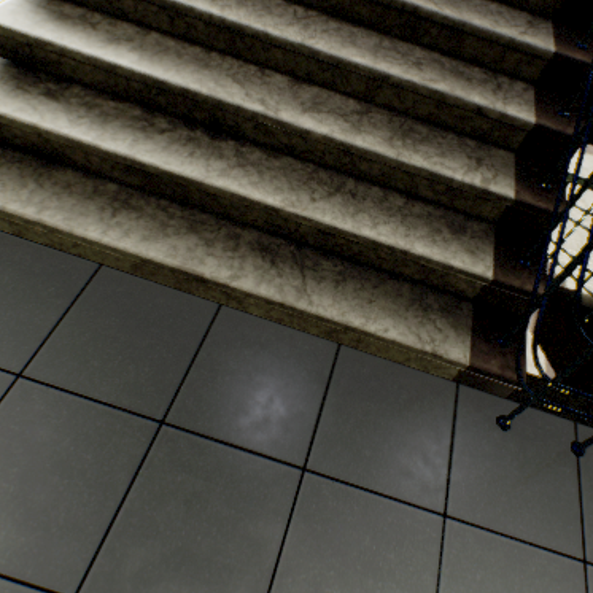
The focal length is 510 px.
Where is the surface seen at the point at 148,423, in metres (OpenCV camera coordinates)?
(-0.48, 0.41, 1.82)

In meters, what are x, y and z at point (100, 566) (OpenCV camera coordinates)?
(-0.53, 0.74, 1.60)

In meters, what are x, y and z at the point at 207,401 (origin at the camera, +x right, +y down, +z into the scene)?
(-0.30, 0.35, 1.88)

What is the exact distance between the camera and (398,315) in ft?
6.45

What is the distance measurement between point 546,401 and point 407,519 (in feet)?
2.04

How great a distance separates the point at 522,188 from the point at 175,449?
5.29ft

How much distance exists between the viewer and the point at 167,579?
5.25 ft

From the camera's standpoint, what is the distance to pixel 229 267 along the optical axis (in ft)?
6.51

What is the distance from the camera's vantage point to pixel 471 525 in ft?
5.80

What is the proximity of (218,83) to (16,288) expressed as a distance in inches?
43.1

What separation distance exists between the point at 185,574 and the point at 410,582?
0.68 meters

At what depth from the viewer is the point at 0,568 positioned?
1.58 m

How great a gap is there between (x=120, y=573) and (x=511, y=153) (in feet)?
6.70

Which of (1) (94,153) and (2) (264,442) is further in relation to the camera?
(1) (94,153)

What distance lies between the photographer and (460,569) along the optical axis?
66.6 inches

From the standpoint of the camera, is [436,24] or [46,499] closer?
[46,499]

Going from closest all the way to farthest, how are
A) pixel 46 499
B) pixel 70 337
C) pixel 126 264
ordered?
pixel 46 499, pixel 70 337, pixel 126 264

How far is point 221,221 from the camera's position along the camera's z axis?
210 centimetres

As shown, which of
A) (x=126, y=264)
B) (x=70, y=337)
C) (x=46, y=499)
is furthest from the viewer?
(x=126, y=264)

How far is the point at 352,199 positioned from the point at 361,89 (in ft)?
1.63

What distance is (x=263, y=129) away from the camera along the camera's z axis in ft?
6.76

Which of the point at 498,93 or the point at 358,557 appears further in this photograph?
the point at 498,93

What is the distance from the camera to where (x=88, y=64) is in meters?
2.07
